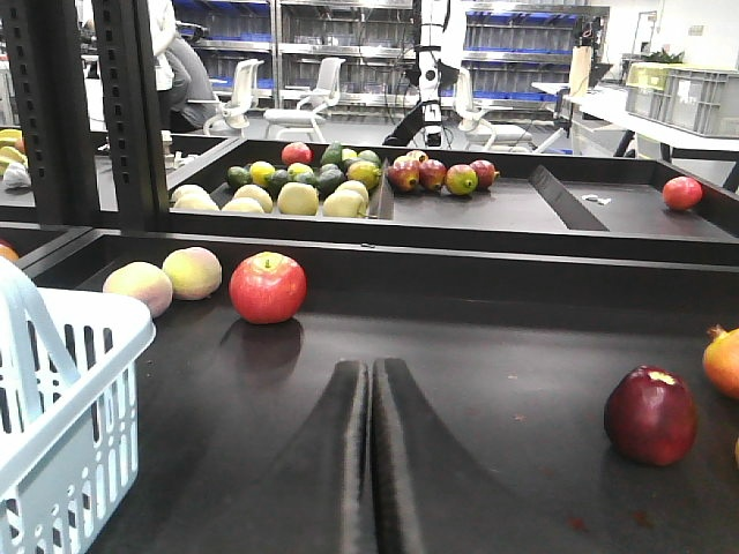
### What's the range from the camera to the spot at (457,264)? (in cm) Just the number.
83.6

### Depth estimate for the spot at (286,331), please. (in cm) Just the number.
74.2

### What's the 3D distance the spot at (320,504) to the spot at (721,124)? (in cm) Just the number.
233.8

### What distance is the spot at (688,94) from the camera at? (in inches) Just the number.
82.2

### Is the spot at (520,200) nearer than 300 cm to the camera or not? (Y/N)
Y

